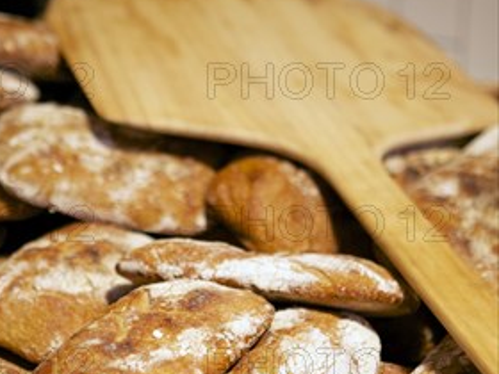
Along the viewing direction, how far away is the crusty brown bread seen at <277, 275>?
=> roughly 1.21 m
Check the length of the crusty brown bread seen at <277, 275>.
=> roughly 0.20 m
